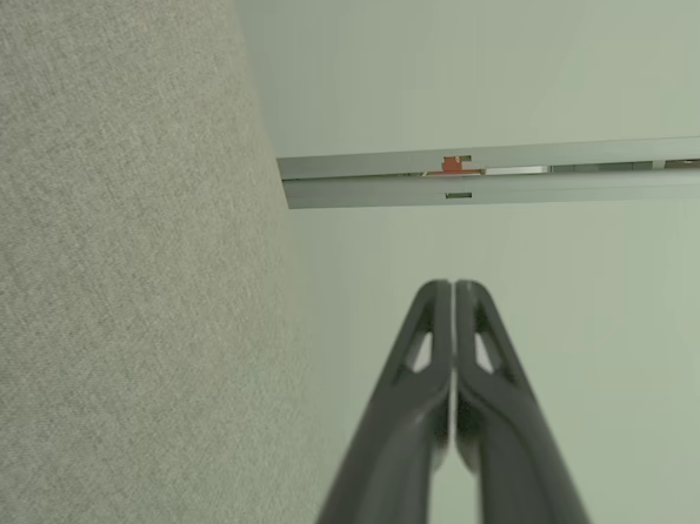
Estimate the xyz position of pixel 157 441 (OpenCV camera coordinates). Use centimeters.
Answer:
(-8.2, 7.8, 26.0)

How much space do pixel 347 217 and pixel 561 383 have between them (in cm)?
43.3

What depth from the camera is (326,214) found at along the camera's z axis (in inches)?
31.36

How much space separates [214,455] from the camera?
30.8cm

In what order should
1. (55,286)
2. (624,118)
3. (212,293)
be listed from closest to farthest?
(55,286) < (212,293) < (624,118)

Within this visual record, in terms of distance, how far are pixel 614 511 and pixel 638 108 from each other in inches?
30.39

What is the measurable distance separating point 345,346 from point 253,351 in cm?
55.5

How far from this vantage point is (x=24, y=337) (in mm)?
196

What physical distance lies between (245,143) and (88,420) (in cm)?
19.7

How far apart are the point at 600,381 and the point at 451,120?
48.4 cm

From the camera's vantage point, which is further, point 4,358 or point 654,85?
point 654,85

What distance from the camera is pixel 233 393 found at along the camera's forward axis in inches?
13.03

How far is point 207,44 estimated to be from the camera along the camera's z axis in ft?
1.060

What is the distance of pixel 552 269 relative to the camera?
770 millimetres

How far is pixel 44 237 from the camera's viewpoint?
205 mm

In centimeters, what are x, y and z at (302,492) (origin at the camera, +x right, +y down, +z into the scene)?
(-3.3, 17.1, 42.9)

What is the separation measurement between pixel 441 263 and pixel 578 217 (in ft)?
0.646

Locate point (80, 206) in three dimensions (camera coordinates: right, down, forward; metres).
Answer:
(-0.096, -0.021, 0.222)

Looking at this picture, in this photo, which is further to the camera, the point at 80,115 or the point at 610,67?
the point at 610,67

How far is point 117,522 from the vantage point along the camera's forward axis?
23.4cm

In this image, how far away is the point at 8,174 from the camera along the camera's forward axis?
0.193 metres

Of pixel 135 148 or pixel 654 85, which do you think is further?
pixel 654 85

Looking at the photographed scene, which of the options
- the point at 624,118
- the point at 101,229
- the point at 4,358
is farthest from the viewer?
the point at 624,118
